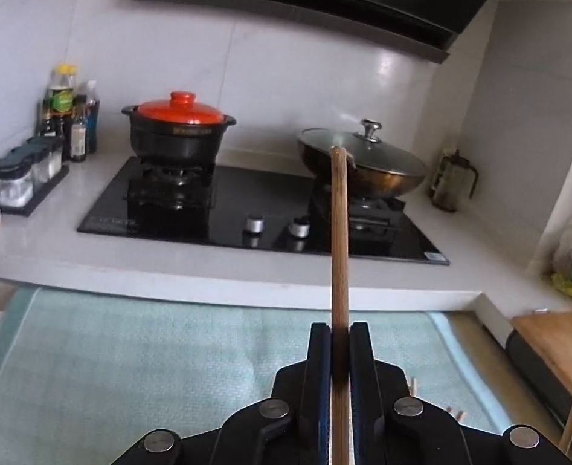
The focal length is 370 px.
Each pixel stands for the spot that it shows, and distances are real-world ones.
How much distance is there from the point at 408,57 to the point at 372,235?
1.949 ft

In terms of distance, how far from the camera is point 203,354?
491 millimetres

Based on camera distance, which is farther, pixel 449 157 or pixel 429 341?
pixel 449 157

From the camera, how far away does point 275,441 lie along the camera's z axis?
0.072 meters

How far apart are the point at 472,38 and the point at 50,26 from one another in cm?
122.2

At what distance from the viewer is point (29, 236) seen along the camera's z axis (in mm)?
545

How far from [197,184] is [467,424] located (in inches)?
26.44

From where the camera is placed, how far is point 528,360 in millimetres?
511

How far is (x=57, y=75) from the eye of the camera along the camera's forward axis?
2.563 ft

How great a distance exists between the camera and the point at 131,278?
537 mm

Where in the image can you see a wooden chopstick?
[339, 232]

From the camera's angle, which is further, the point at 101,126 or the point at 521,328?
the point at 101,126

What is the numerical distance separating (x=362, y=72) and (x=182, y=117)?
1.903 feet

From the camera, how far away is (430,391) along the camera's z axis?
1.624ft

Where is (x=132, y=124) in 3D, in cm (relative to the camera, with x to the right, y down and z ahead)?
(-32.0, -21.9, 70.0)

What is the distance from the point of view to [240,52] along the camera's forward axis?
93.7 centimetres

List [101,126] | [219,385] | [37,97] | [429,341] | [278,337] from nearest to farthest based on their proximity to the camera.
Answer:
1. [219,385]
2. [278,337]
3. [429,341]
4. [37,97]
5. [101,126]

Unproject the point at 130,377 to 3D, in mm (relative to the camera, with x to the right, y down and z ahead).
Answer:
(-206, 183, 429)

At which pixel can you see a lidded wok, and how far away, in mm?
[363, 158], 722 mm

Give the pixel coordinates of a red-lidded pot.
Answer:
[178,129]

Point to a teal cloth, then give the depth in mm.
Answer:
(127, 371), 435 mm

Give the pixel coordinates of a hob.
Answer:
[253,214]
